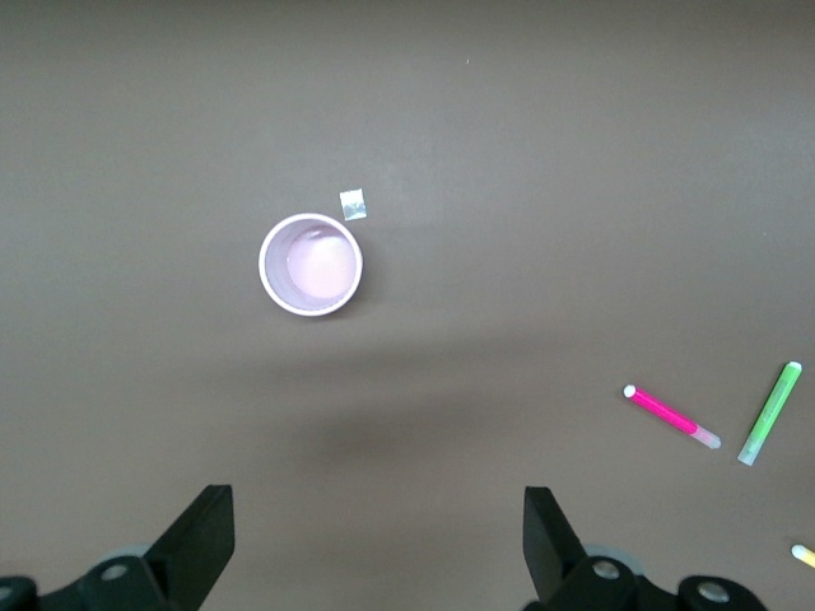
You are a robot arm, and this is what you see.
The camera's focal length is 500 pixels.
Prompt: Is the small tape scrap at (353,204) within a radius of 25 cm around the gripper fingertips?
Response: no

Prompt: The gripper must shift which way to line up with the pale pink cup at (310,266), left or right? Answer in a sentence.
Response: In the photo, the pale pink cup at (310,266) is found to the left of the gripper.

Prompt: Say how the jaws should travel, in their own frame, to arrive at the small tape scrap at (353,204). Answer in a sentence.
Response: In the end effector's own frame, reaching the small tape scrap at (353,204) takes a move of 5.3 cm to the left, 14.4 cm up and 37.8 cm forward.

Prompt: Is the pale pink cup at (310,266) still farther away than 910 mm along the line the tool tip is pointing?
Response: no

